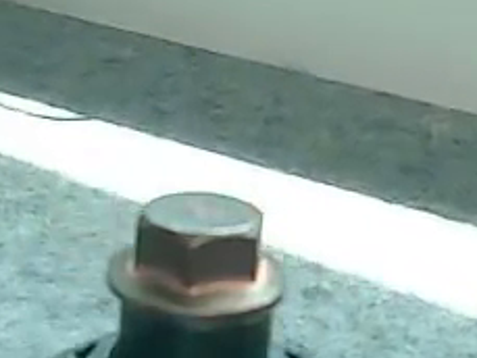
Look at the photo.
> Report the depth value at the bolt located at (x=201, y=246). (in mm) Roughly is fine.
105 millimeters
> Quick one: is the bolt located at (x=201, y=246) under 29 millimeters wide?
yes
